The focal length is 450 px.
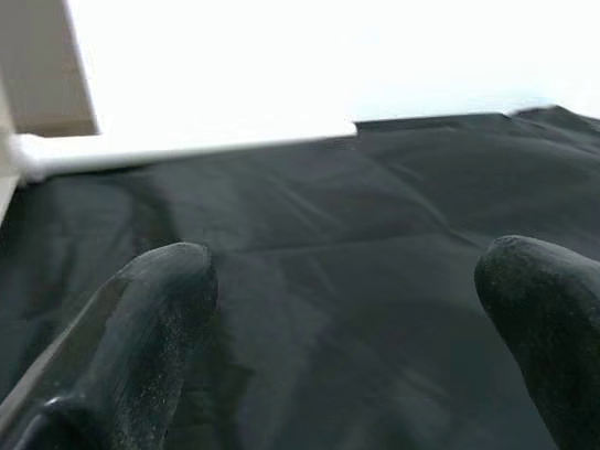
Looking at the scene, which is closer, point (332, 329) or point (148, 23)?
point (332, 329)

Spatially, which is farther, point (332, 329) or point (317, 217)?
point (317, 217)

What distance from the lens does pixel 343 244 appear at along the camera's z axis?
1.134ft

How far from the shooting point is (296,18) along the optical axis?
0.526 metres

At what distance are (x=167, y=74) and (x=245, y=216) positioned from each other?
218 millimetres

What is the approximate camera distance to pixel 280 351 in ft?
0.785

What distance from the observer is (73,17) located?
454 millimetres

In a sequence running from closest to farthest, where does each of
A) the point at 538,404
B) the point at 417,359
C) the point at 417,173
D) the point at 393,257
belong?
the point at 538,404 → the point at 417,359 → the point at 393,257 → the point at 417,173

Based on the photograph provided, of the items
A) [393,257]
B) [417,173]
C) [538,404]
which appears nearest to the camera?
[538,404]

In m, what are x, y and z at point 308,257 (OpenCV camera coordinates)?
(0.006, 0.024, 0.328)

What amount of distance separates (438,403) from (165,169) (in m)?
0.350

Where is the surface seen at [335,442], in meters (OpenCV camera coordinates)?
(0.015, 0.094, 0.190)

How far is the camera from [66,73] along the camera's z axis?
478 millimetres

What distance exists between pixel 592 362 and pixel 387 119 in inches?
22.81

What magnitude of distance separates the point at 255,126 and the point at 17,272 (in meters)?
0.310

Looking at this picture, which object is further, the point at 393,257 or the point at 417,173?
the point at 417,173

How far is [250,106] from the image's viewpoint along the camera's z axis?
1.769 feet

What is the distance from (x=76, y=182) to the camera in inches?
16.68

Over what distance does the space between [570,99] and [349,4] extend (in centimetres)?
43.6

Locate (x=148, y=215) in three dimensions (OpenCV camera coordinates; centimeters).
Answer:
(-12.6, -0.8, 37.9)

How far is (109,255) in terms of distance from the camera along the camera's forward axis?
0.323 meters

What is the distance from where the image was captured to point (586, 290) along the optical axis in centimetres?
6.6

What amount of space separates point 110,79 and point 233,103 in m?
0.131
